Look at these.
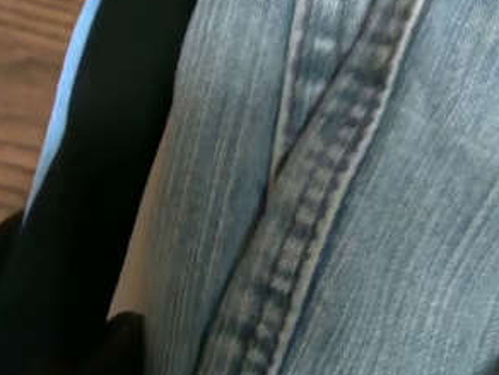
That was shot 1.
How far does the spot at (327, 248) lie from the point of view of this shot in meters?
approximately 0.080 metres
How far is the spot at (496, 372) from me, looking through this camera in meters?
approximately 0.079 metres
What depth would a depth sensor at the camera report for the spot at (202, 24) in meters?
approximately 0.091 metres
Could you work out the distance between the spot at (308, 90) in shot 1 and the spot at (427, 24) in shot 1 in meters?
approximately 0.021 metres
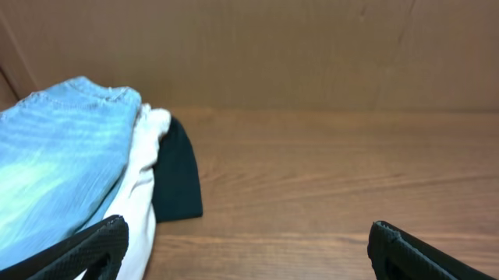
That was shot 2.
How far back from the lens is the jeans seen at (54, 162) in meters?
approximately 0.336 metres
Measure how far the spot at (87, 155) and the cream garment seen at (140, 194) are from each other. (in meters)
approximately 0.096 metres
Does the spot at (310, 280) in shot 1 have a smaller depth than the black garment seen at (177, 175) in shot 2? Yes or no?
yes
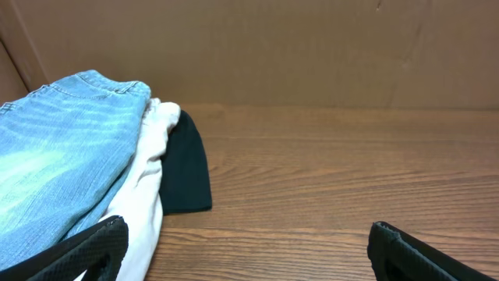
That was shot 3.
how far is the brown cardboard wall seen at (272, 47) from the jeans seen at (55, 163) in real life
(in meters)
approximately 0.431 metres
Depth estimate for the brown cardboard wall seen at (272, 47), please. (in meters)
approximately 0.535 metres
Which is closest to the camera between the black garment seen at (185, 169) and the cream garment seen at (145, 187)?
the cream garment
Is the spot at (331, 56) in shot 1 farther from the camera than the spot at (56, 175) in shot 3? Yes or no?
no
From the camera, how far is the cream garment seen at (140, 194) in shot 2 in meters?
approximately 0.316 metres
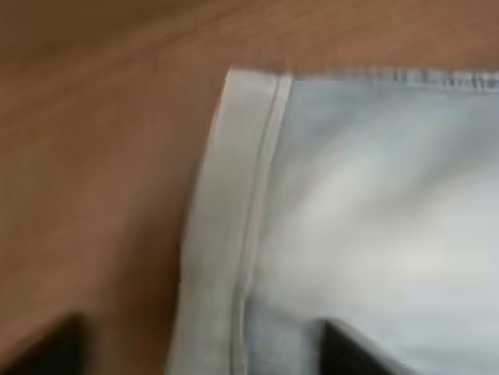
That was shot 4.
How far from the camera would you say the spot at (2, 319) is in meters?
approximately 0.218 metres
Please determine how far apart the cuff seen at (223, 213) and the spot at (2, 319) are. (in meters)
approximately 0.140 metres
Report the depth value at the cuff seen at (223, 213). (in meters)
approximately 0.230 metres
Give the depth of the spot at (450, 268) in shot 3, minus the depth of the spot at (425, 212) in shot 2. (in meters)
-0.299 metres
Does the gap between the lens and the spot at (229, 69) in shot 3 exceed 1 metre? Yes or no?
no
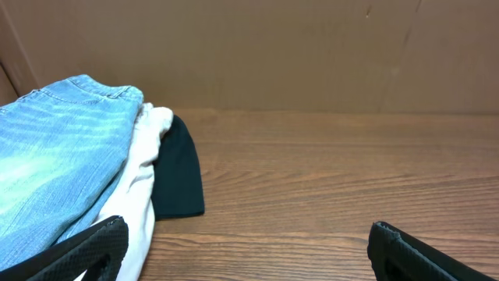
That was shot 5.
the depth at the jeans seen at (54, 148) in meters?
approximately 0.333 metres
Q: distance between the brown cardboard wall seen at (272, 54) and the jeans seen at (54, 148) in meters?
approximately 0.422 metres
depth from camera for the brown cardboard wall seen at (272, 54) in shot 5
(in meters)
approximately 0.545 metres
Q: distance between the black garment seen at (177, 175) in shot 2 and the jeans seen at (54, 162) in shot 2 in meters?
approximately 0.162 metres
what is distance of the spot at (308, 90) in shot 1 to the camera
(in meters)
approximately 0.084 metres
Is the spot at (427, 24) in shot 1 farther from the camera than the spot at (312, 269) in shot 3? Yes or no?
no
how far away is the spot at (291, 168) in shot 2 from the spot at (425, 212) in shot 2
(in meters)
approximately 0.204 metres
